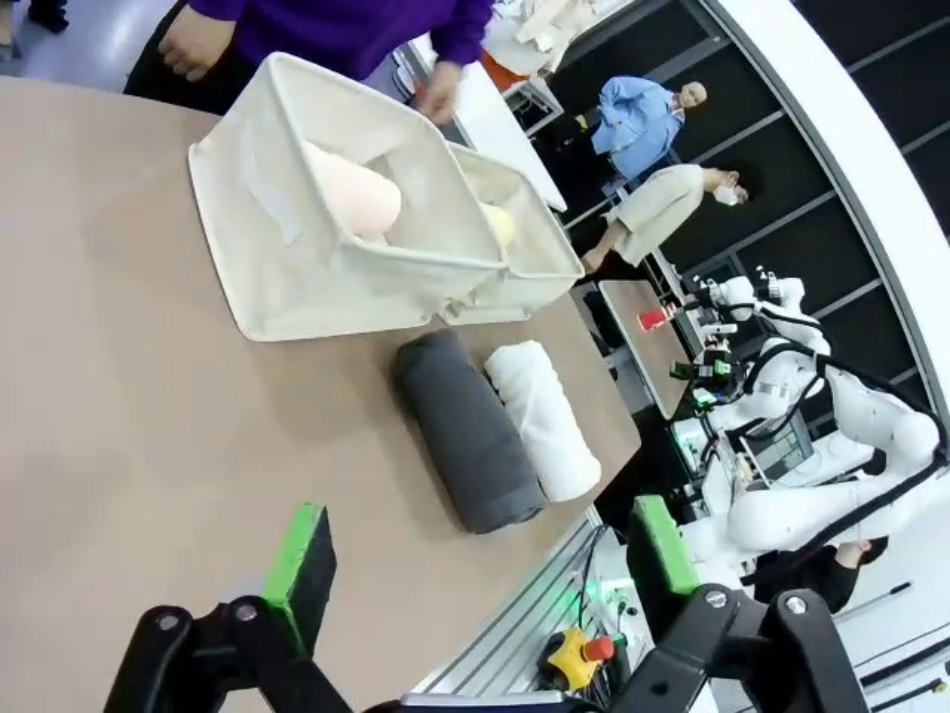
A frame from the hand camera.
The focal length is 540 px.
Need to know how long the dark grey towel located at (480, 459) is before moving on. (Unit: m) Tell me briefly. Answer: close to 0.197 m
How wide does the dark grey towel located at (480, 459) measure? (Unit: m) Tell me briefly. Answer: Close to 0.084 m.
